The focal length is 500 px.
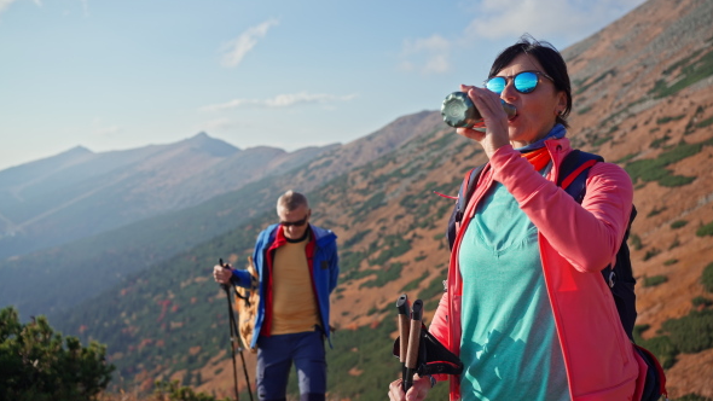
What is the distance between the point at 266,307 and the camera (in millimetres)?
3980

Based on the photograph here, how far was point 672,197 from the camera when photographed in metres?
15.3

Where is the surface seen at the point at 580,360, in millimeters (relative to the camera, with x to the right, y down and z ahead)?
(620, 443, 1390)

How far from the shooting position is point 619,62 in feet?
147

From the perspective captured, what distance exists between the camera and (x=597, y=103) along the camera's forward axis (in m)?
38.2

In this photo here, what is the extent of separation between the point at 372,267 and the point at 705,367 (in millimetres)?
30602

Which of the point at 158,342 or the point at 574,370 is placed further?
the point at 158,342

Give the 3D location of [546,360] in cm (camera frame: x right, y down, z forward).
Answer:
(55, 46, 145)

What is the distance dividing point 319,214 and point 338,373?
43.0 meters

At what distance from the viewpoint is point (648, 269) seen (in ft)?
35.5

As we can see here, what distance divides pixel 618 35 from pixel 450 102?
203 ft

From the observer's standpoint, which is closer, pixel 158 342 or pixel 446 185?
pixel 446 185

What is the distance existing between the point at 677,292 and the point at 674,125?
17223 millimetres

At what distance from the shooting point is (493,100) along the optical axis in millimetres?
1451

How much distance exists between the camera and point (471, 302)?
1628mm

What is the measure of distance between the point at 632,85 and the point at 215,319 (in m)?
42.0

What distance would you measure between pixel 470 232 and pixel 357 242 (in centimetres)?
4396

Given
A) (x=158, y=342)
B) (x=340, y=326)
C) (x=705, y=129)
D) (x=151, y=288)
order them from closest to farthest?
1. (x=705, y=129)
2. (x=340, y=326)
3. (x=158, y=342)
4. (x=151, y=288)

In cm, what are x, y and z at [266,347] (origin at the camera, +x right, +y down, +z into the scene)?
(-70, 113, 389)

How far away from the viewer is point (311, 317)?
398 cm

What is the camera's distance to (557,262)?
1.41 m

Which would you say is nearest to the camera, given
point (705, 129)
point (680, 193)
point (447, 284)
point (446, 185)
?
point (447, 284)
